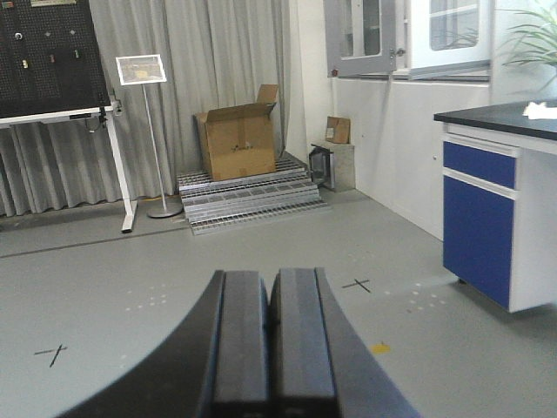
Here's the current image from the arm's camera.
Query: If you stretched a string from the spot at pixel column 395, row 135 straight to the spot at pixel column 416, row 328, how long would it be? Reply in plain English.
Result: Between the spot at pixel column 395, row 135 and the spot at pixel column 416, row 328, the distance is 1.36m.
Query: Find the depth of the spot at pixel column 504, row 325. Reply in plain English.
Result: The camera is separated from the spot at pixel column 504, row 325 by 1.63m.
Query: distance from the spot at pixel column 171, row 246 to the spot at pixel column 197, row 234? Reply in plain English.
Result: Straight-line distance, the spot at pixel column 171, row 246 to the spot at pixel column 197, row 234: 0.21m.
